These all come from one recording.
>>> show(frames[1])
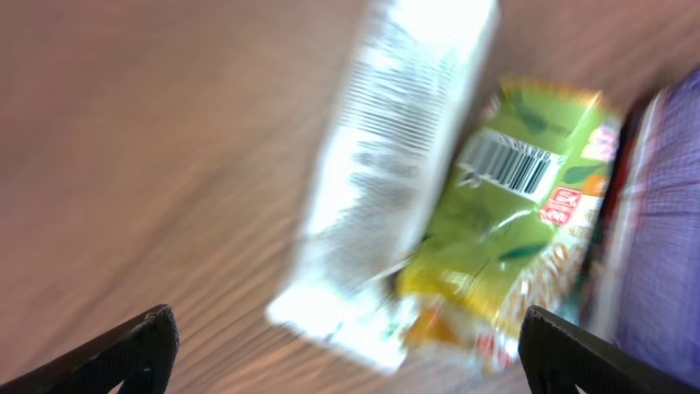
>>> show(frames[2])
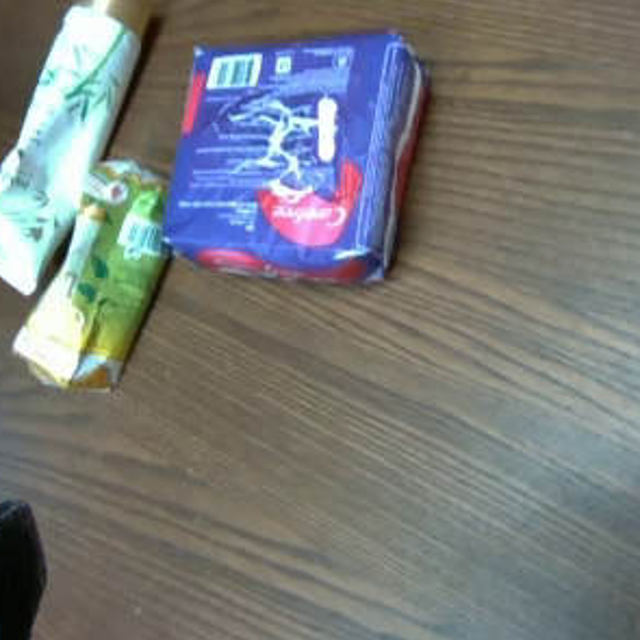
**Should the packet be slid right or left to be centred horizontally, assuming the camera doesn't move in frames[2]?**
right

